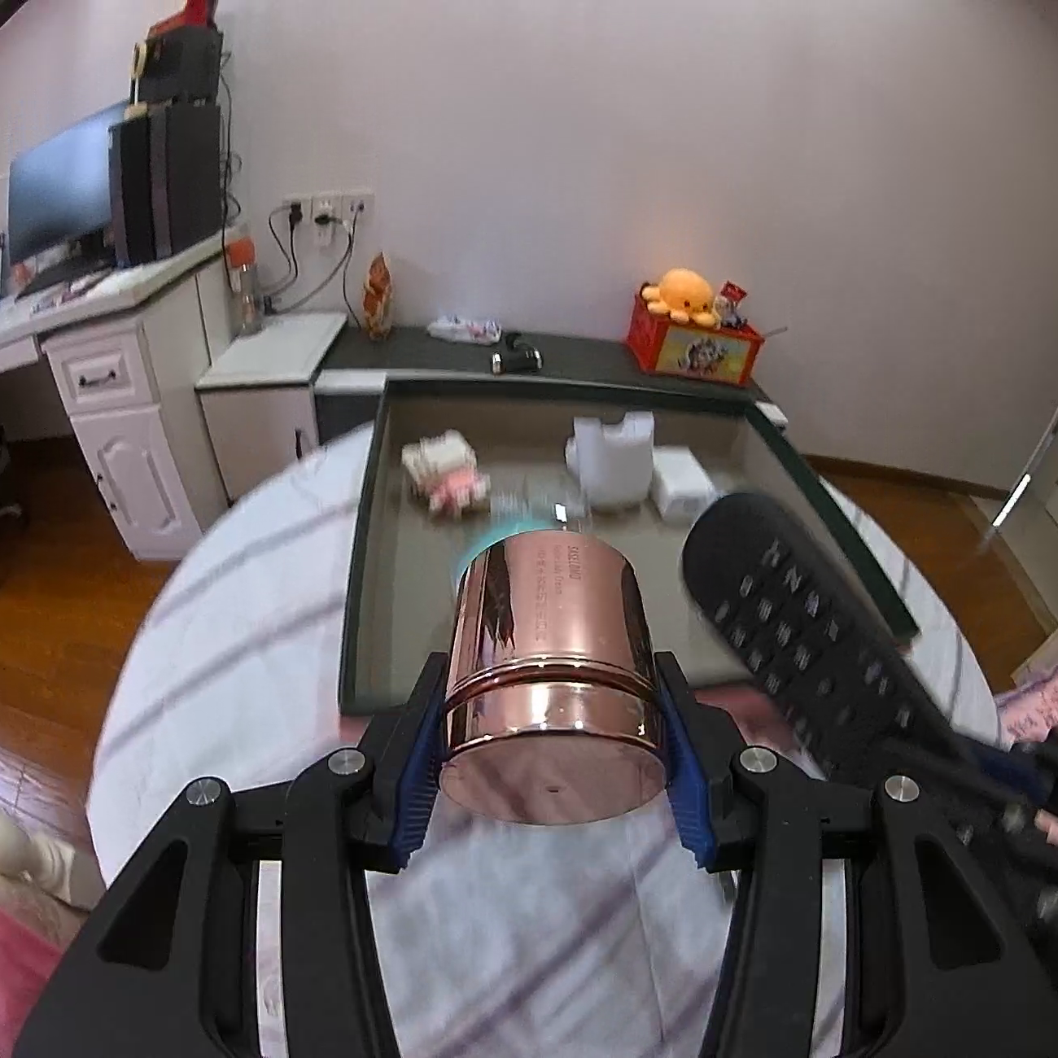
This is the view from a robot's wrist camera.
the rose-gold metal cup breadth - 4 centimetres
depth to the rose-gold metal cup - 8 centimetres
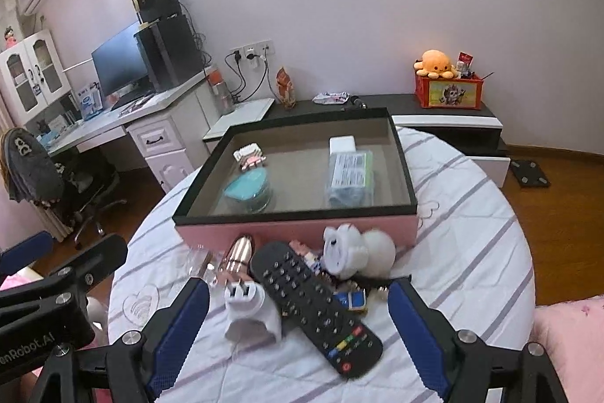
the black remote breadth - 4 centimetres
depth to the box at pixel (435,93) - 108 centimetres
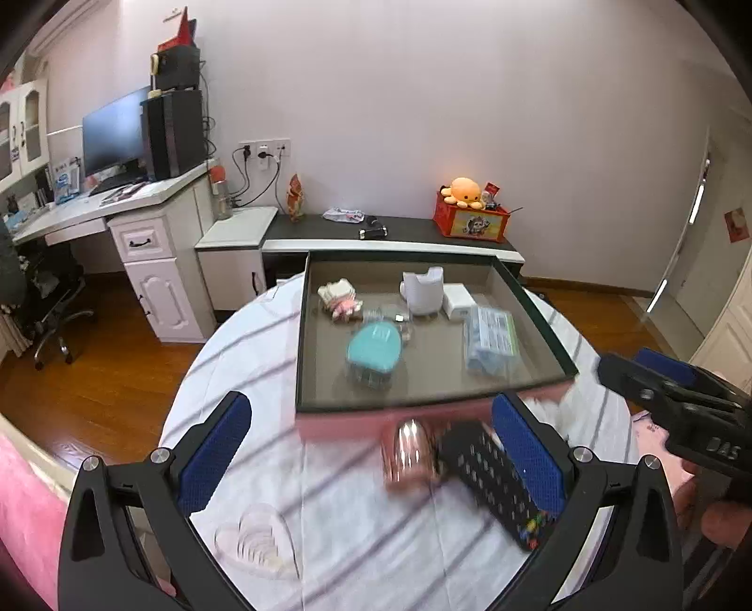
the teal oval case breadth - 5 centimetres
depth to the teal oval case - 28 centimetres
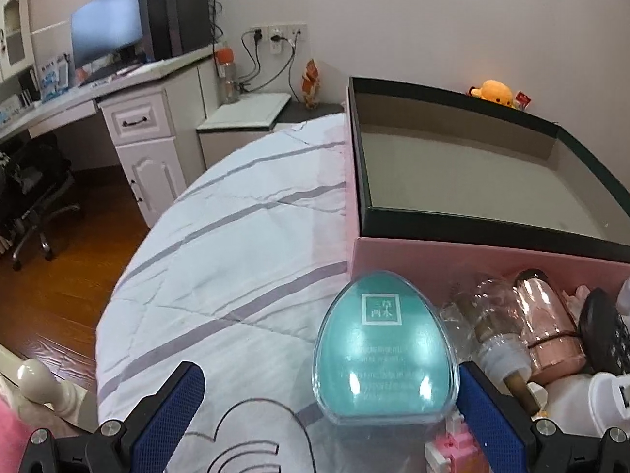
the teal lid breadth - 5 centimetres
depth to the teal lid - 10 centimetres
